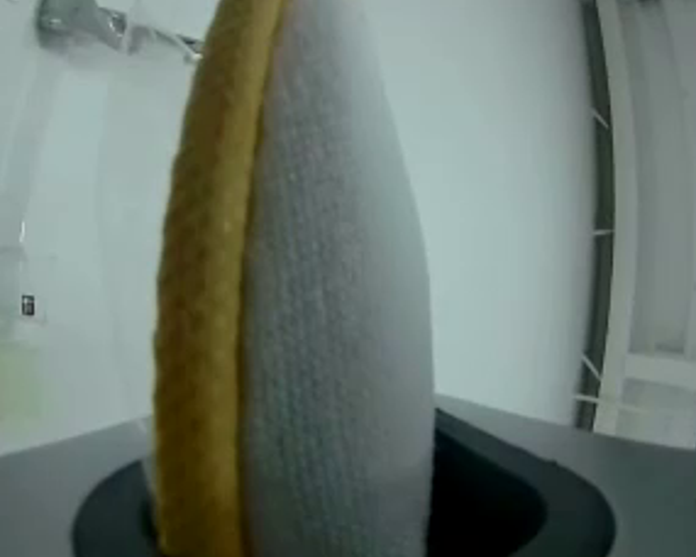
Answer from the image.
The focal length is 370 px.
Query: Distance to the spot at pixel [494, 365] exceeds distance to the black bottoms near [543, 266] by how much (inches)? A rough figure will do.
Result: No black bottoms in view, so I can't say.
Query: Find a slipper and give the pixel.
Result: [294, 282]
